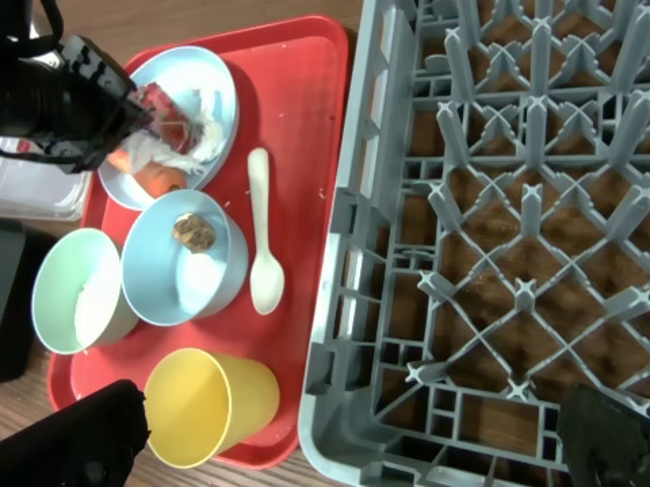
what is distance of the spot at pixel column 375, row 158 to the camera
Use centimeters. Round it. 30
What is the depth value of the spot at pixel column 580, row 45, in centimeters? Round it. 29
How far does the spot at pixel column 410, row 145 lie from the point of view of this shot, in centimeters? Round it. 36
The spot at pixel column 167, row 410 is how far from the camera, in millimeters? 324
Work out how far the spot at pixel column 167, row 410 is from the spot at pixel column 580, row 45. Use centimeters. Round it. 39
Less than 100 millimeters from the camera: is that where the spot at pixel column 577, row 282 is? no
